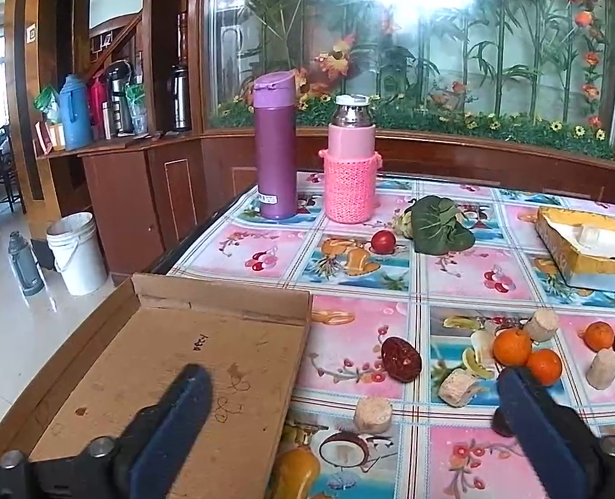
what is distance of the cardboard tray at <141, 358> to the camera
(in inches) 12.1in
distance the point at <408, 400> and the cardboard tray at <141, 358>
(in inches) 9.3in
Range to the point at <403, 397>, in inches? 10.4in
